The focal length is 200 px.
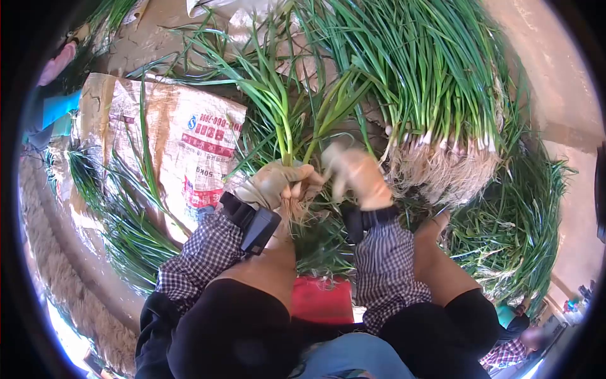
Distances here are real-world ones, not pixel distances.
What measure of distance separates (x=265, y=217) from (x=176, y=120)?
40.5 centimetres

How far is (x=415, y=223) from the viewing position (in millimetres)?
544

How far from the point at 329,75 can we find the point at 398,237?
40.1cm

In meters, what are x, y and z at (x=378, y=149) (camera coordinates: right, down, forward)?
(0.162, -0.104, 0.480)

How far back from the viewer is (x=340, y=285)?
52.5 cm

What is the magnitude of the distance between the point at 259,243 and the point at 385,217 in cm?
20.2

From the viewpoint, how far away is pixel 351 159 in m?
0.319

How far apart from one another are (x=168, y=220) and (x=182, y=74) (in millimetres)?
425

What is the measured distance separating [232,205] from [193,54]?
48.6cm

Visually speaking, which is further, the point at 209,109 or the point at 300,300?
the point at 300,300

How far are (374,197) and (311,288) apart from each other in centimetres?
37.1

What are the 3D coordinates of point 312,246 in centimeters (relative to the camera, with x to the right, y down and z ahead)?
(-0.8, 14.5, 48.2)

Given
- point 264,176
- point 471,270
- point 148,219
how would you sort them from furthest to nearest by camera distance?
point 471,270, point 148,219, point 264,176

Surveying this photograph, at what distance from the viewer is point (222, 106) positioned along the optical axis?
369 mm

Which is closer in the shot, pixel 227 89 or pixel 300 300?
pixel 227 89

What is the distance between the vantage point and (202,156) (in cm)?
38.7

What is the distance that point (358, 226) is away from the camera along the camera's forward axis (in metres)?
0.324

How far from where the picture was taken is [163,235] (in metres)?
0.472

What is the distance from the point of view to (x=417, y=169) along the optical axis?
0.408 metres

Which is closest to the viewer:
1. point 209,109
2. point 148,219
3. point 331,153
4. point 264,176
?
point 264,176

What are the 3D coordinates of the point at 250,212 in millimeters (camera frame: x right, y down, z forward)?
(-95, 34, 272)

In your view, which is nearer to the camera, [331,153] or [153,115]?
[331,153]

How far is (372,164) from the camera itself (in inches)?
12.44
